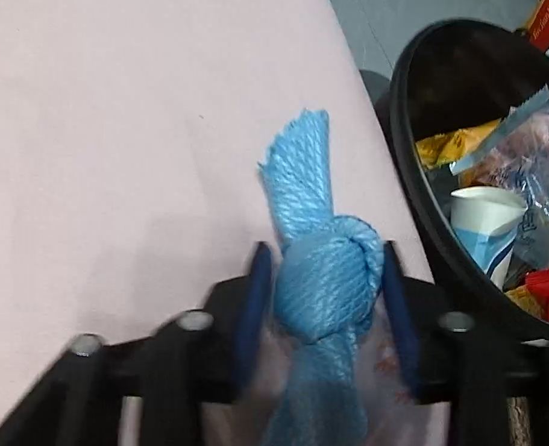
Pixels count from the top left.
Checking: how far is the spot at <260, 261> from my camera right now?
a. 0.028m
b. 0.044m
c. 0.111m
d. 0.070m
c
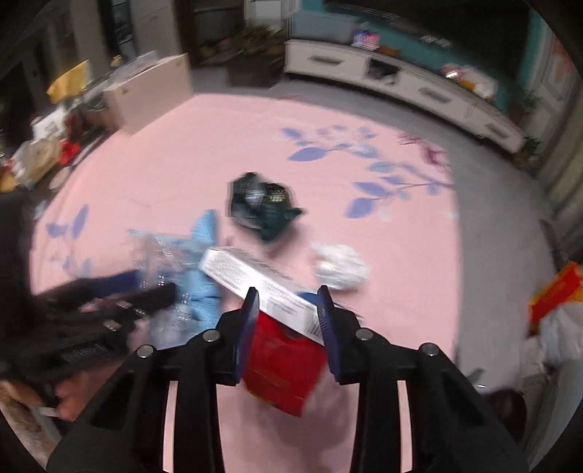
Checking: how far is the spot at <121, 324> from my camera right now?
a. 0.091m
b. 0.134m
a
